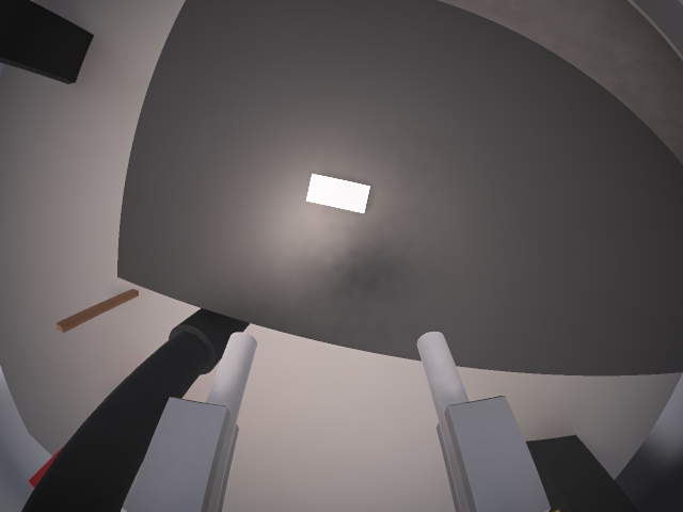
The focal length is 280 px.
Does the block near [337, 193] or the spot at pixel [288, 504] sit farther from the camera?
The spot at pixel [288, 504]
In this picture, how far from the camera is the spot at pixel [437, 461]?
About 150.0 centimeters
Work out how far the spot at pixel [65, 116] is from the camera's viewpoint.
About 116.8 centimeters
What's the range from the camera to the spot at pixel [287, 30]?
About 31.8 centimeters
